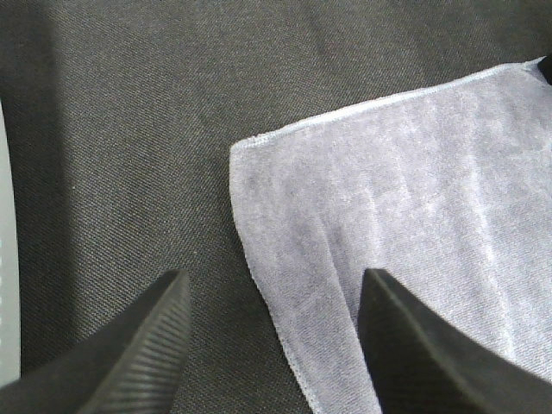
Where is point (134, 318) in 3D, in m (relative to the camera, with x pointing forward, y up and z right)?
(0.089, -0.027, -0.029)

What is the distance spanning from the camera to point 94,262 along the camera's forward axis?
0.255 meters

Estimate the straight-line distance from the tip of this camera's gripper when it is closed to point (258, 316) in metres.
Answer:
0.136

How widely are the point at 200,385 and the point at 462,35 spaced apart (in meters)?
0.314

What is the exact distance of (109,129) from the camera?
0.289 metres

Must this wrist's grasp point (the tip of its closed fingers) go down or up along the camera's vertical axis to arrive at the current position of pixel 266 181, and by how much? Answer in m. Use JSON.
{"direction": "up", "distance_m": 0.036}

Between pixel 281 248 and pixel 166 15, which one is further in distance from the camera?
pixel 166 15

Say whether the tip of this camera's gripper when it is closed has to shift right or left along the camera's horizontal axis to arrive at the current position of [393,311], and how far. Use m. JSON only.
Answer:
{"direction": "right", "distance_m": 0.026}

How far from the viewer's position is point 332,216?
0.274 m

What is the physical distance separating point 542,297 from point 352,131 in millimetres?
156

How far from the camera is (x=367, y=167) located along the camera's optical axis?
28.8 centimetres

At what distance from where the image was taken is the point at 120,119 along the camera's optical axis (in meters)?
0.292

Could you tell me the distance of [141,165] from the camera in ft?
0.921

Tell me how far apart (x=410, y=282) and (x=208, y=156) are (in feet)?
0.500

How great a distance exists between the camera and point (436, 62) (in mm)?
327

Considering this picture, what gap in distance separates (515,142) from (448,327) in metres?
0.259

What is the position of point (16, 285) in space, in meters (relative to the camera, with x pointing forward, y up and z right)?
(0.245, -0.055, -0.147)

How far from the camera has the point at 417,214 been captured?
10.95 inches

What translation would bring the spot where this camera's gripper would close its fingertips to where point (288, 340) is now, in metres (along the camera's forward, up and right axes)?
(0.124, -0.055, 0.008)

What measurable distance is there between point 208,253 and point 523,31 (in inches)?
12.04

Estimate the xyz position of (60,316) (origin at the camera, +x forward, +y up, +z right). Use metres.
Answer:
(0.243, -0.073, -0.121)

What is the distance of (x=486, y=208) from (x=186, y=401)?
218mm

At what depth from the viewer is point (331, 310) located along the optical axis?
9.93 inches

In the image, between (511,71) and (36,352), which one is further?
(511,71)

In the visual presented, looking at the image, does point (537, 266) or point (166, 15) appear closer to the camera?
point (537, 266)
